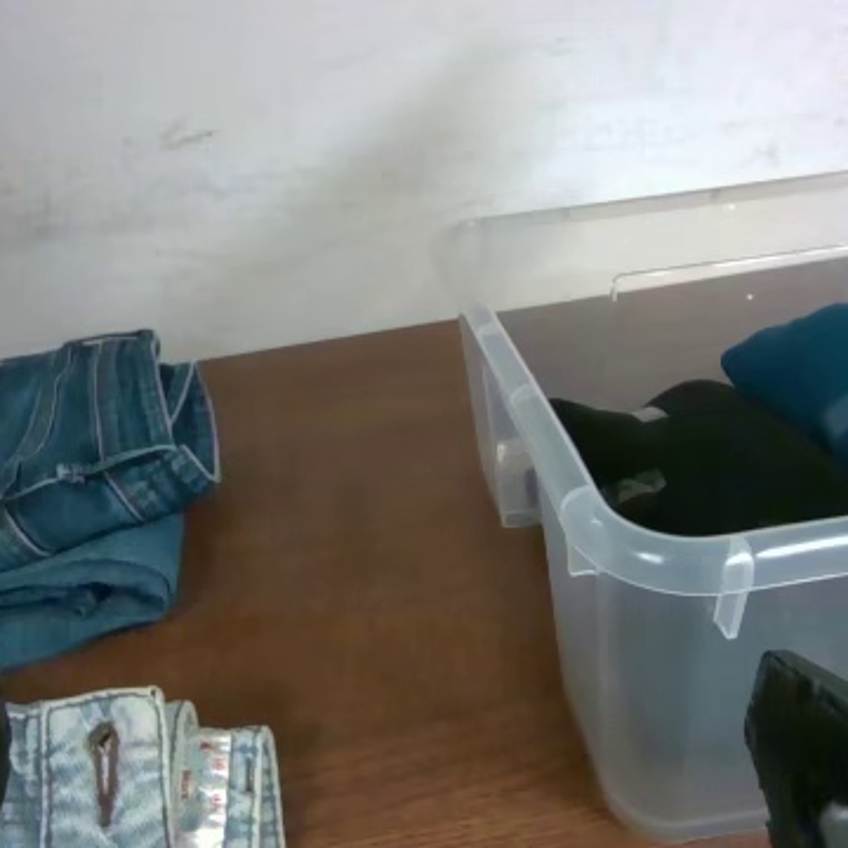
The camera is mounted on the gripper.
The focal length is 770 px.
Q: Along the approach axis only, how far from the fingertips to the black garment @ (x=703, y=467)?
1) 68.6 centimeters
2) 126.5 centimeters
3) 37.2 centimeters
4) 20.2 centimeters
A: 4
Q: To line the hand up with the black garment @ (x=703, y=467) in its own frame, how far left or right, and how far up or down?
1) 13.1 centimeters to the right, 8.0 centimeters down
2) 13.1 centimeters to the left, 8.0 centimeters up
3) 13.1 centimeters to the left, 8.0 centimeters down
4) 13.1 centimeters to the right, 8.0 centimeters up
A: 1
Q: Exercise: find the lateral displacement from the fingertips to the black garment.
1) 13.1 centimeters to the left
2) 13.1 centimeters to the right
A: 2
